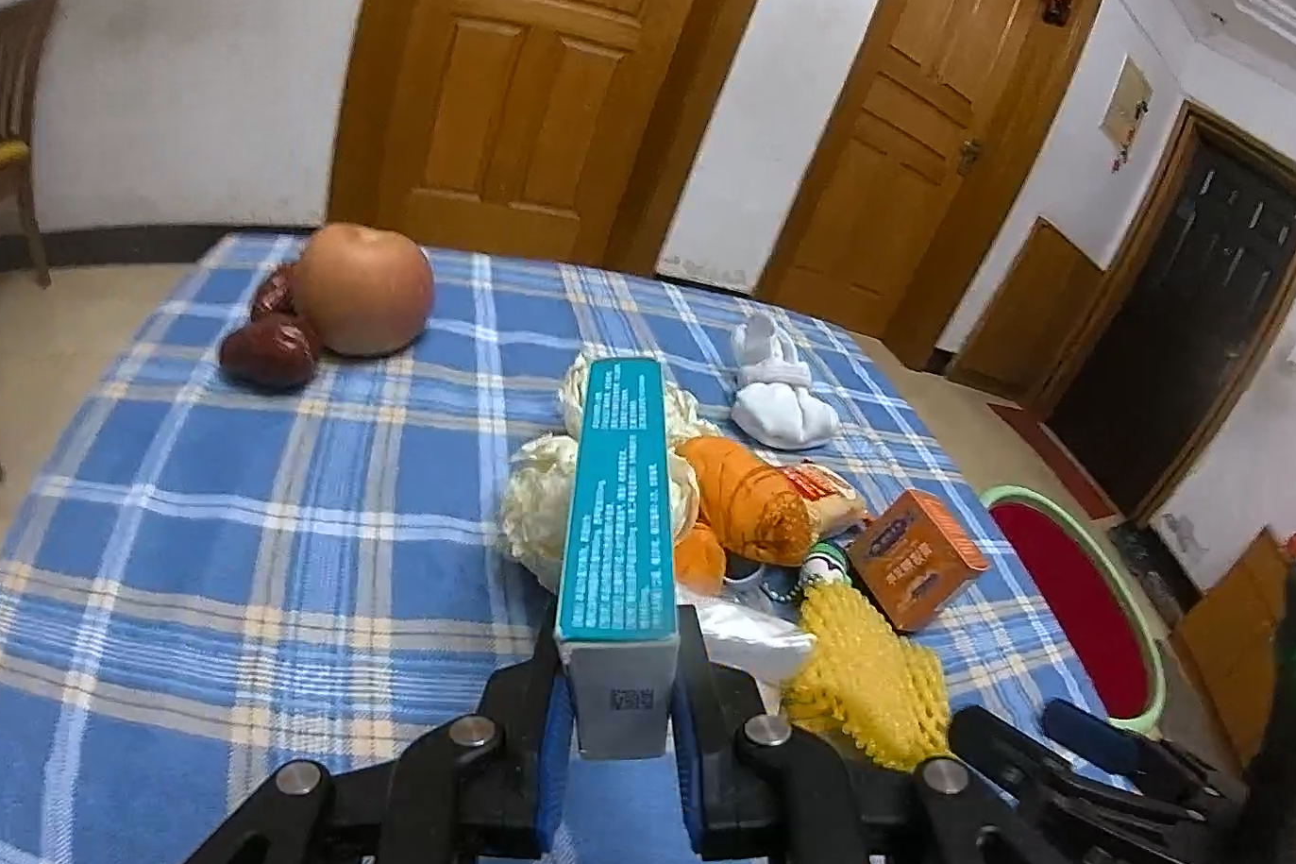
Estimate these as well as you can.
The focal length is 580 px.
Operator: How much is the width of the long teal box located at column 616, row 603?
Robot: 1.8 cm.
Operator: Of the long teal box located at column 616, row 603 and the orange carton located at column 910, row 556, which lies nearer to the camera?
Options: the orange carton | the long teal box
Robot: the long teal box
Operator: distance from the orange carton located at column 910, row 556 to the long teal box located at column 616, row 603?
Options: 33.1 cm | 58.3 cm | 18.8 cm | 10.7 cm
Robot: 18.8 cm
